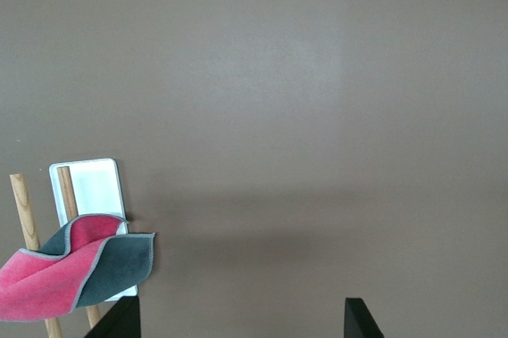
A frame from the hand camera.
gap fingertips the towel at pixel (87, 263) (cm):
37.6
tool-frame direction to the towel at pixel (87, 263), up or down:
down
